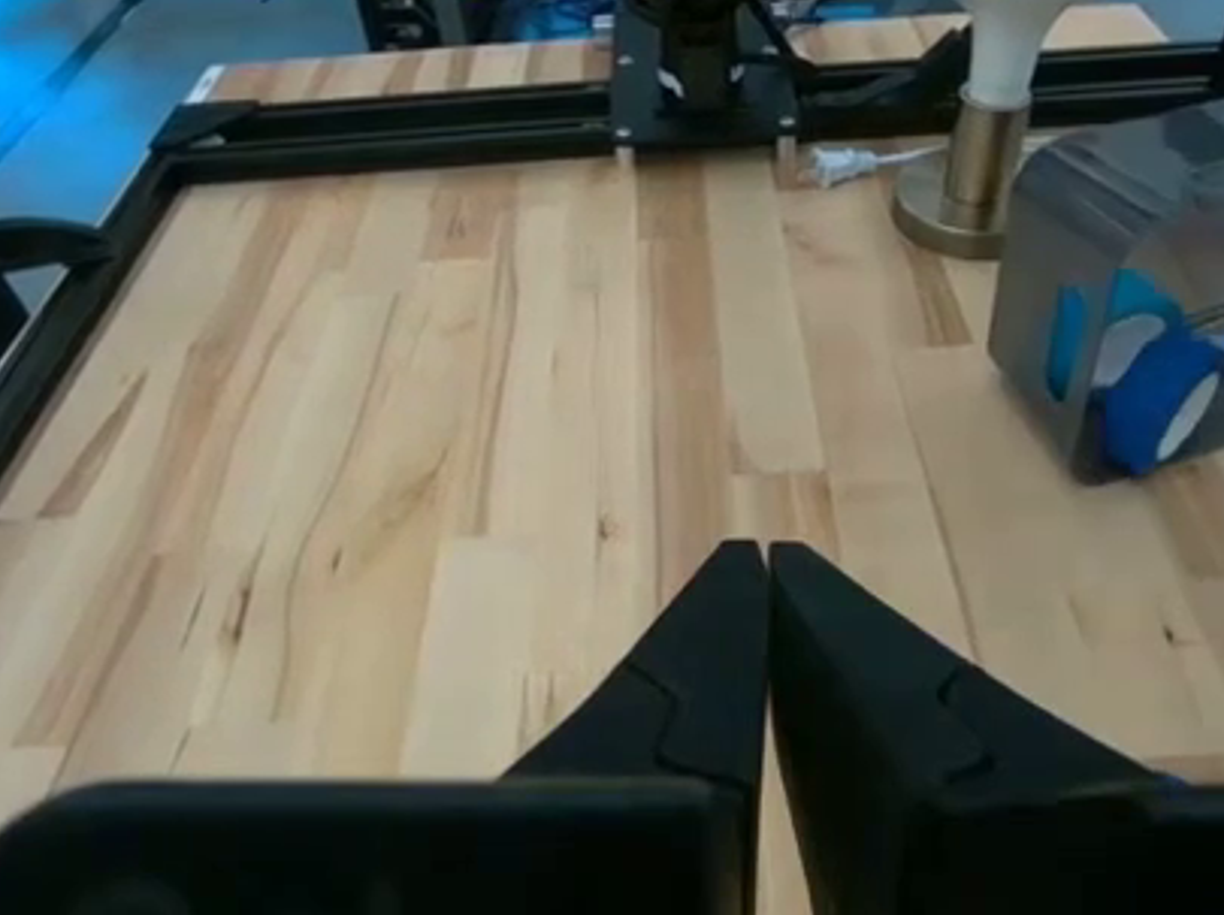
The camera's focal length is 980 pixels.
Input: Measured side to side, is the blue tape roll near <1159, 403> larger than 2 cm? Return JSON.
Output: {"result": true}
Input: What's the distance to the blue tape roll near <1159, 403> from the camera position, in cm? Return JSON.
Output: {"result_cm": 41.0}
Input: What would the blue tape roll near <1159, 403> measure tip to tip, in cm? Return JSON.
Output: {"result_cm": 6.3}
